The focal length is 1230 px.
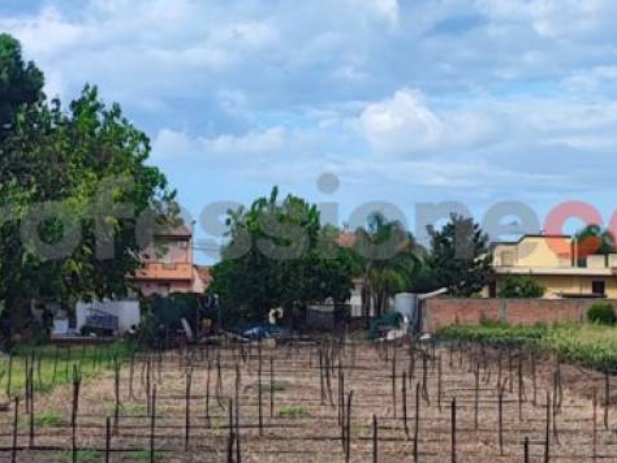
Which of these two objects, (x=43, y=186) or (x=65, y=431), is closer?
(x=65, y=431)

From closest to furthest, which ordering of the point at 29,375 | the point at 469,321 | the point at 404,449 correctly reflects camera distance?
1. the point at 404,449
2. the point at 29,375
3. the point at 469,321

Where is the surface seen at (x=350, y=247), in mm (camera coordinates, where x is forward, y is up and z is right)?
(48486, -642, 1655)

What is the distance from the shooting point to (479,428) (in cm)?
1457

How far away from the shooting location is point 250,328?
128ft

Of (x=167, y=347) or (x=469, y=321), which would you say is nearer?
(x=167, y=347)

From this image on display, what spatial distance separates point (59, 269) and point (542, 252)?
3423 cm

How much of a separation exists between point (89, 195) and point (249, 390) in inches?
369

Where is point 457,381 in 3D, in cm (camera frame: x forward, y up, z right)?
(2183, -265, 262)

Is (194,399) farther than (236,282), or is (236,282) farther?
(236,282)

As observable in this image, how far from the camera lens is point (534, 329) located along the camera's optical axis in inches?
1330

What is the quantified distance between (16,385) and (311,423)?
6113mm

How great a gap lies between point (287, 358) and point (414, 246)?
19821 millimetres

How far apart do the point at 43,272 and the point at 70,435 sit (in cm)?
1218

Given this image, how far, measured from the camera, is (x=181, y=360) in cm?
2630

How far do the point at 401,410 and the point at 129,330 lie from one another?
22.8 m

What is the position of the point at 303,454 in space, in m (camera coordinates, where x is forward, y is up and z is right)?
(12.26, -2.23, -0.05)

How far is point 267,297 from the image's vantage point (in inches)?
1547

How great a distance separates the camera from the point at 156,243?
32180 millimetres

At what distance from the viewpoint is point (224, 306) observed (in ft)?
130

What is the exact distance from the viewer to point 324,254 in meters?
41.0

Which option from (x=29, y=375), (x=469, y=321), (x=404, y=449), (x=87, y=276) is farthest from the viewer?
(x=469, y=321)

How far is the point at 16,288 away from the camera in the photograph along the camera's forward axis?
24.9 metres
